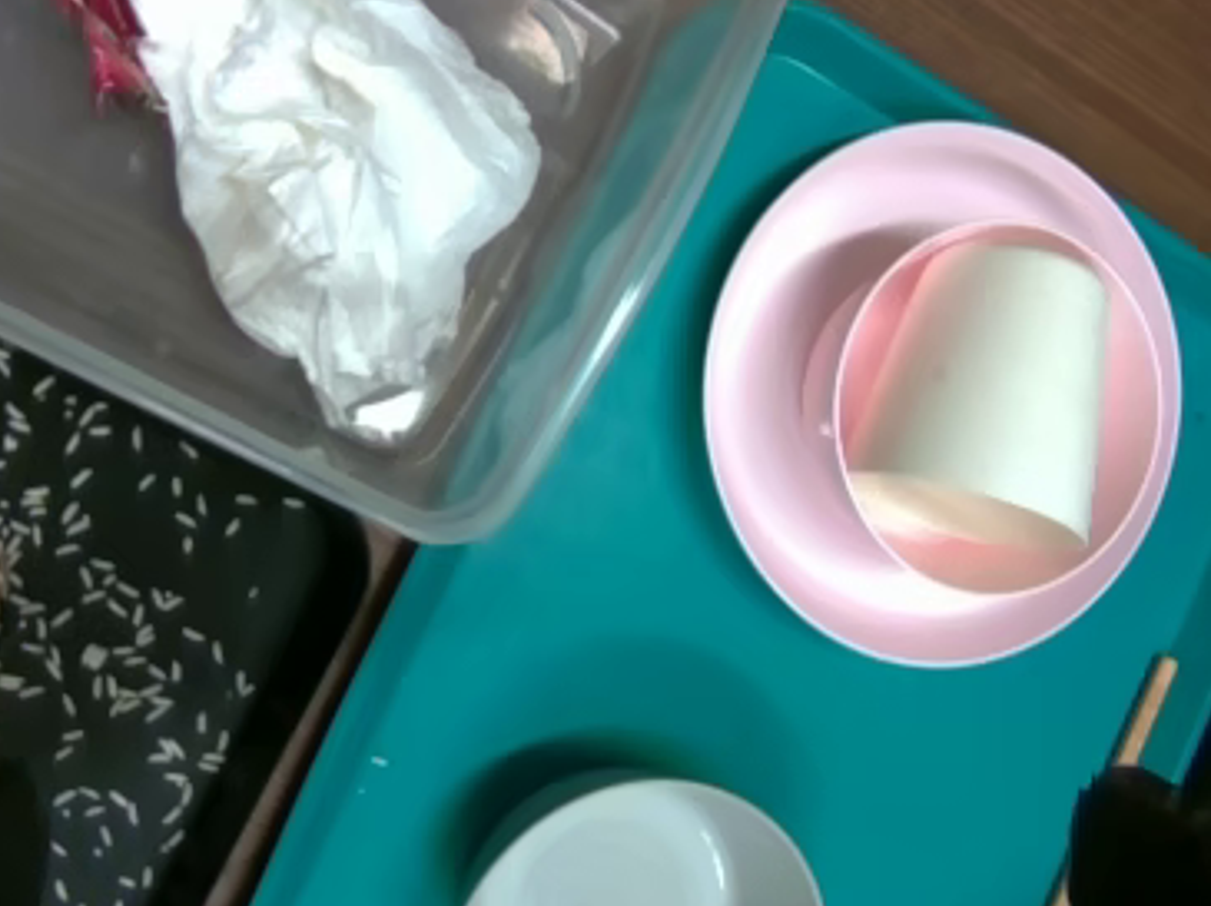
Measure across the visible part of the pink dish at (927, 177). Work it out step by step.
Actual size: about 18.8 cm
Edge pixels: (942, 124), (942, 665)
Size in pixels = 665 - 124 = 541 px
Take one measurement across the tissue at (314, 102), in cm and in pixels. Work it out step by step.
Actual size: about 8.6 cm
Edge pixels: (187, 211), (427, 7)
Size in pixels = sqrt((427 - 187)^2 + (211 - 7)^2) = 315 px
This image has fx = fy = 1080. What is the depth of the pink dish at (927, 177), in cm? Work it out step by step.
Depth = focal length * actual size / size in pixels = 1080 * 18.8 / 541 = 37.5 cm
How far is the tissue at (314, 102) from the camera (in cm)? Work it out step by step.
Depth = focal length * actual size / size in pixels = 1080 * 8.6 / 315 = 29.5 cm
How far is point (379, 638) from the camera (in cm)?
33.2
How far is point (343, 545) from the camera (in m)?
0.34
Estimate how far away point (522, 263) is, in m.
0.34
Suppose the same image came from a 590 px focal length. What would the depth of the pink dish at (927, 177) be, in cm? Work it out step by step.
Depth = focal length * actual size / size in pixels = 590 * 18.8 / 541 = 20.5 cm
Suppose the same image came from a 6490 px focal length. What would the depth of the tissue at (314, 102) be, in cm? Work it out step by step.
Depth = focal length * actual size / size in pixels = 6490 * 8.6 / 315 = 177.2 cm
